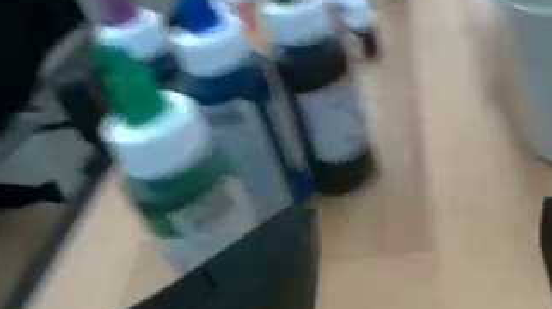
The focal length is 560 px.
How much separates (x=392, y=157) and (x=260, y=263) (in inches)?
8.34

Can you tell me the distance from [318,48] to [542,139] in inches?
4.27

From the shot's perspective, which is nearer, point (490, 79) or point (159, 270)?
point (159, 270)

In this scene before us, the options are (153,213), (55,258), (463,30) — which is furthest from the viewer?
(463,30)

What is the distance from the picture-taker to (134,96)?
0.173 m

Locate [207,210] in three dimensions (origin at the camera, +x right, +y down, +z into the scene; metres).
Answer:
(-0.021, 0.017, 0.186)

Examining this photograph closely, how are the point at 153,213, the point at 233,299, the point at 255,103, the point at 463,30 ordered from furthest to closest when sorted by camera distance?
the point at 463,30 → the point at 255,103 → the point at 153,213 → the point at 233,299

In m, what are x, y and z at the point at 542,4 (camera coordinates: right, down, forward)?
(0.179, -0.102, 0.347)

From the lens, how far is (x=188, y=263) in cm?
19.8

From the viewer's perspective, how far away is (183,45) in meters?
0.226

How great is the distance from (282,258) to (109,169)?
0.967 feet

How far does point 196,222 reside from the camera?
18.7 cm

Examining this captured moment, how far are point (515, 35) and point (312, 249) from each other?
0.156 meters

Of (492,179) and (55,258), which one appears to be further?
(55,258)

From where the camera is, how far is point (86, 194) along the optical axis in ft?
1.128

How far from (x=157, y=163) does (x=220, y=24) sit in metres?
0.073

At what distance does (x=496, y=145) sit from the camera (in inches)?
10.30

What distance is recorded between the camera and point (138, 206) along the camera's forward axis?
189mm

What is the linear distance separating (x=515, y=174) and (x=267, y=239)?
0.191 metres

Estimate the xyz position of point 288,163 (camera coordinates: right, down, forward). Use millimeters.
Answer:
(6, 4, 255)

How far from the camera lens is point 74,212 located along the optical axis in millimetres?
333

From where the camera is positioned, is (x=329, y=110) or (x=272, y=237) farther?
(x=329, y=110)

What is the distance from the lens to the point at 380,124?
0.307 m
